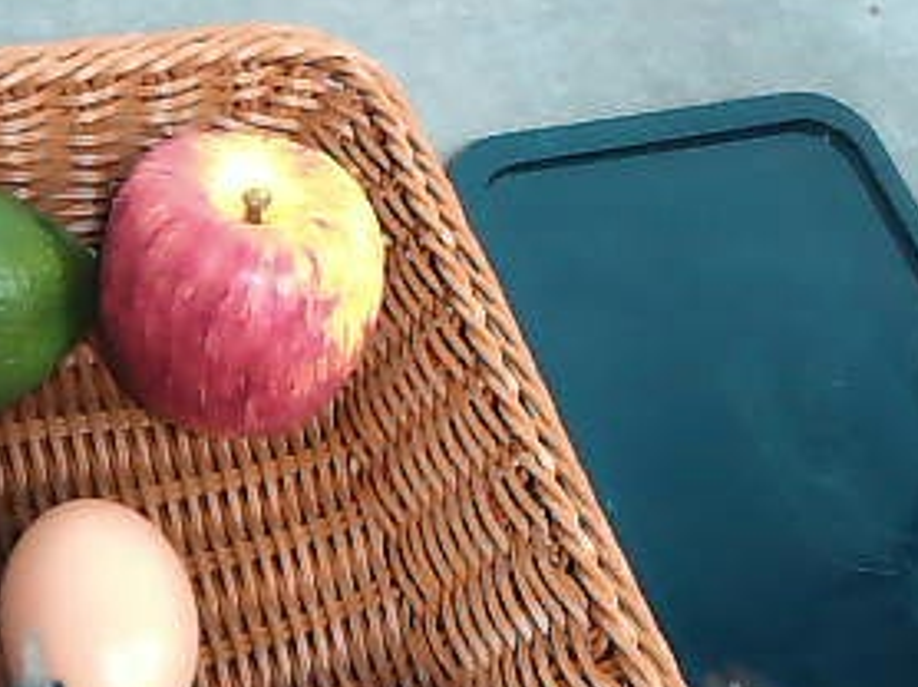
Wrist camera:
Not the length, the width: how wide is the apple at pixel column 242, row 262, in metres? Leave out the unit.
0.067

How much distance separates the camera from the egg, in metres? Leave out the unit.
0.331

